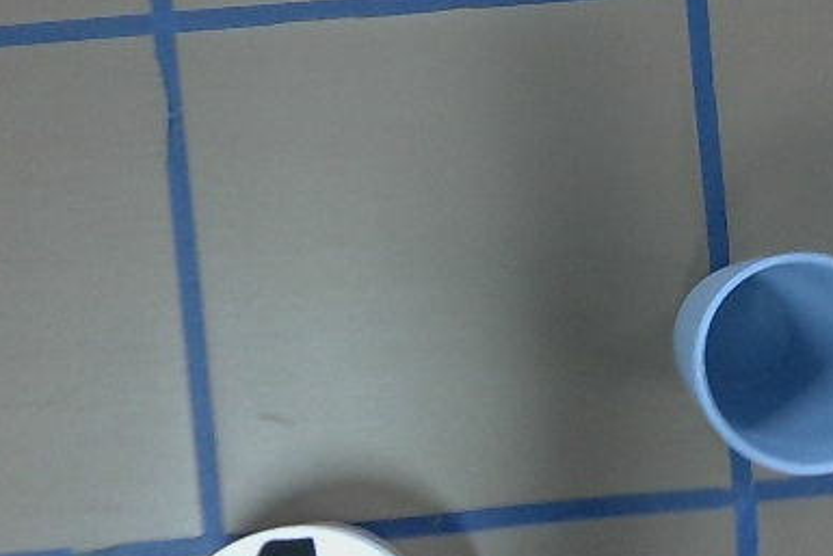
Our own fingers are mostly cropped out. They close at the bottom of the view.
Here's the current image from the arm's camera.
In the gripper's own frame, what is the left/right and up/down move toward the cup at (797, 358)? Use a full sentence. It's 4.1 inches to the right and 2.0 inches down in the gripper's frame.
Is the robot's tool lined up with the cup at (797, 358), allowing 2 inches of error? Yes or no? no
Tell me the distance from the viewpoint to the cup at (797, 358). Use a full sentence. From the lens, the cup at (797, 358) is about 18.1 inches away.
